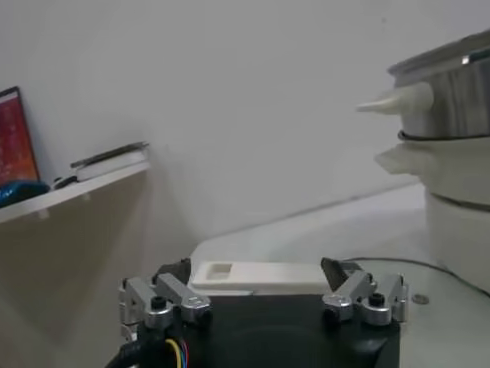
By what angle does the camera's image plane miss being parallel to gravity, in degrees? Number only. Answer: 8
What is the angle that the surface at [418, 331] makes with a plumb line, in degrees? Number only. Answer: 90
